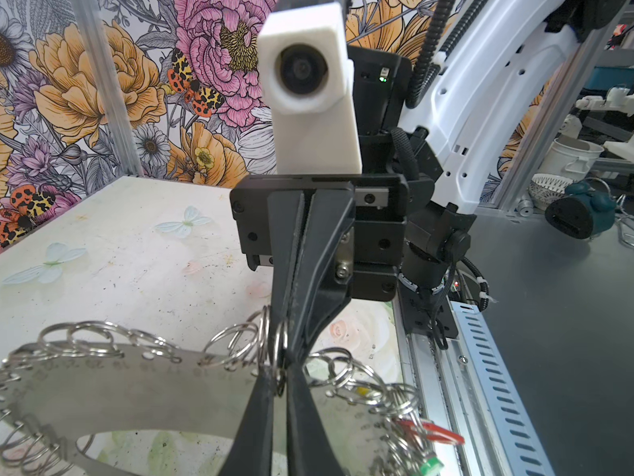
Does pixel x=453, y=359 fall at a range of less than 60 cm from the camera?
yep
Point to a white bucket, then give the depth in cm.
x=574, y=156, 73.9 cm
